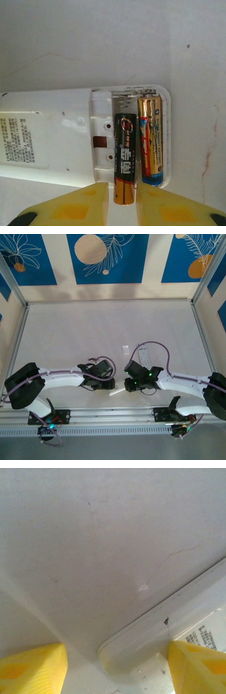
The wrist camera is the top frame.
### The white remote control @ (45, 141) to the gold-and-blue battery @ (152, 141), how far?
approx. 5.5 cm

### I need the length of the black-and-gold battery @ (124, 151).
approx. 4.5 cm

